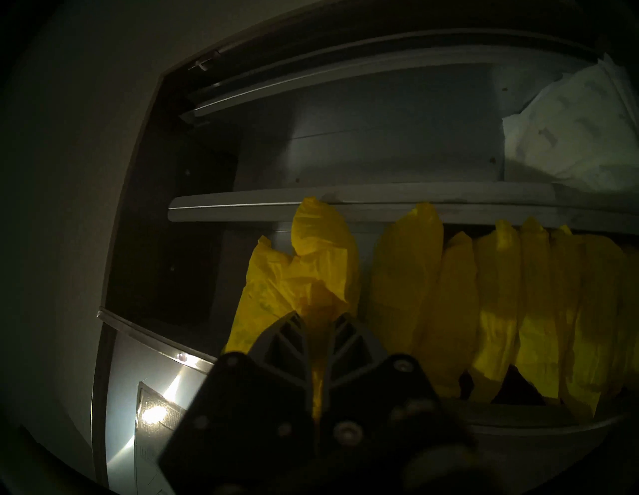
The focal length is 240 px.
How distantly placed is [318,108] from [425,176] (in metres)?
0.121

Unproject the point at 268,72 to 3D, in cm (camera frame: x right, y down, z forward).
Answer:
(-4.7, -16.5, 21.0)

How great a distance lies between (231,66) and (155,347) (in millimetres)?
269

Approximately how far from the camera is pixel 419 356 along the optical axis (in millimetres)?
120

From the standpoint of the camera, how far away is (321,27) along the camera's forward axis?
174 mm

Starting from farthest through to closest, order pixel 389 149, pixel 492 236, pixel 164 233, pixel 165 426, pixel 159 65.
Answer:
pixel 159 65
pixel 164 233
pixel 389 149
pixel 165 426
pixel 492 236

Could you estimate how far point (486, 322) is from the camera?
10.9cm

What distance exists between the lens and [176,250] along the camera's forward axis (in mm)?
277

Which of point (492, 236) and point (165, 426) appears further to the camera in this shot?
point (165, 426)

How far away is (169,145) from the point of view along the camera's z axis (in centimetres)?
26.3

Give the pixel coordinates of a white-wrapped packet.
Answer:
(570, 138)

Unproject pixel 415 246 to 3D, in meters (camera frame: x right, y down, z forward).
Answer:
(0.051, -0.001, 0.125)

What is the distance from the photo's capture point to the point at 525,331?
0.330ft

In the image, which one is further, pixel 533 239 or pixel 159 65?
pixel 159 65

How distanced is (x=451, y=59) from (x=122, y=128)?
0.549 meters

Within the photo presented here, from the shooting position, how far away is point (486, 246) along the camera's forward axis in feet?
0.373

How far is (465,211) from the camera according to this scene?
126 millimetres

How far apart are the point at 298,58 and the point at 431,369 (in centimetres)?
25.7
